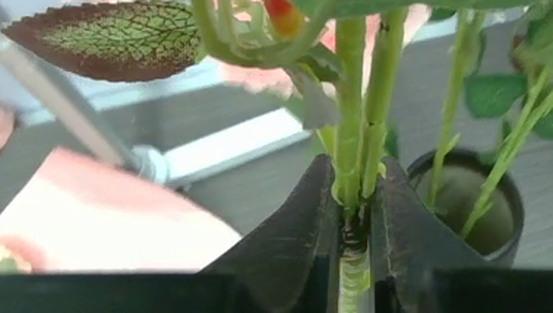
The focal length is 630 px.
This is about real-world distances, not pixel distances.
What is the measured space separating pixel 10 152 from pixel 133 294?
660mm

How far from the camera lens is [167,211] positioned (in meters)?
0.57

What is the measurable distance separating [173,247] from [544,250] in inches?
12.68

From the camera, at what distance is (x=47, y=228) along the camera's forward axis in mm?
584

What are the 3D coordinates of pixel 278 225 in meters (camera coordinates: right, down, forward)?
(0.001, 0.011, 0.101)

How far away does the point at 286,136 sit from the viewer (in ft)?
1.94

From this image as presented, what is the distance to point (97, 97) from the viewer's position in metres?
0.67

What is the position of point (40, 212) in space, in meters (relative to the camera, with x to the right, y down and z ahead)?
(-0.200, 0.046, 0.585)

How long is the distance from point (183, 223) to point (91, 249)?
82 millimetres

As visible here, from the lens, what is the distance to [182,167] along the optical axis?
1.940 ft

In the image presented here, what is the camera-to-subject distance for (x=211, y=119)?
635 millimetres

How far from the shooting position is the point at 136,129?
0.64m

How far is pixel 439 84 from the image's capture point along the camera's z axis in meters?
0.62

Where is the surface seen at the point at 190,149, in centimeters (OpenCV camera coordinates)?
(-7.6, -0.8, 60.0)

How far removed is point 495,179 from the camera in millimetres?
337

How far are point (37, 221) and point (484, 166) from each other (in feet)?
1.32

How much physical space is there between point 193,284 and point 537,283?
0.061 feet
